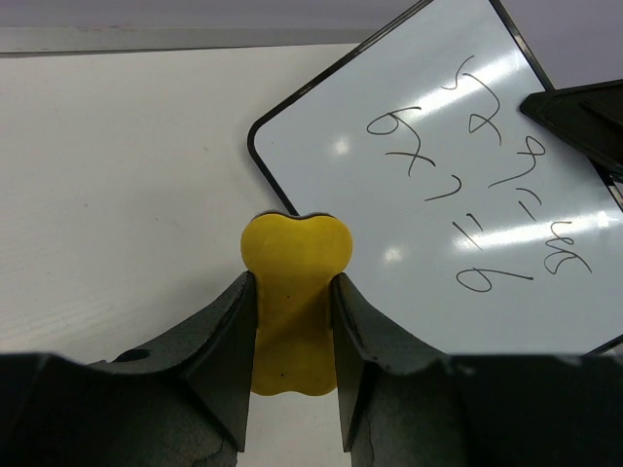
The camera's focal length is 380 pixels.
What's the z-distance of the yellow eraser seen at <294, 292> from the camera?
138mm
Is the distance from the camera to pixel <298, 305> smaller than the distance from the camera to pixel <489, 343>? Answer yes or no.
yes
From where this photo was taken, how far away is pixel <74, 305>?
230mm
